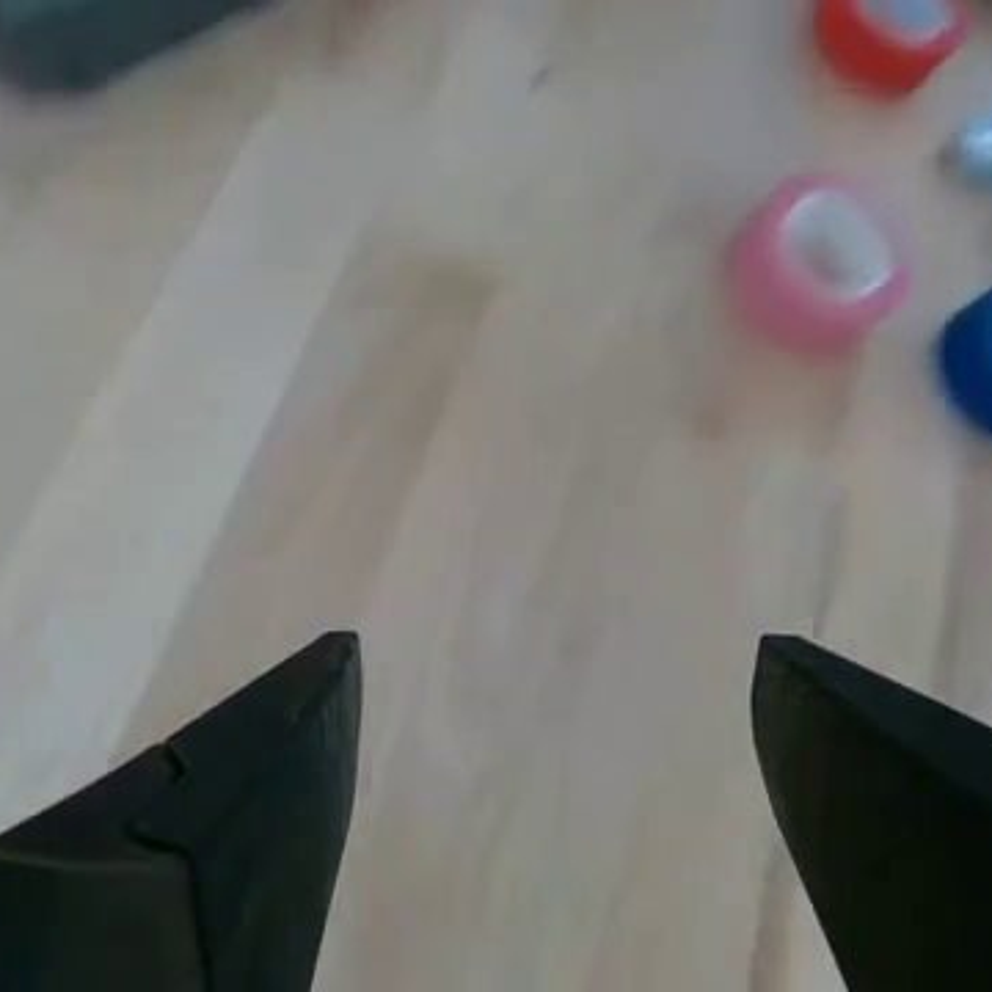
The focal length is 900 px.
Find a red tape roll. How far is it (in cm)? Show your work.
Position in the image: (891, 39)
Opposite edges: (822, 46), (960, 46)
Span in the image = 960 - 822 = 138 px
True span ~ 5.7 cm
Distance from the camera = focal length * true span / span in the image = 900 * 5.7 / 138 = 37.2 cm
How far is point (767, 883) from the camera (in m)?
0.26
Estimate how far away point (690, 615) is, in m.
0.28
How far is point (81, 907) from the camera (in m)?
0.05
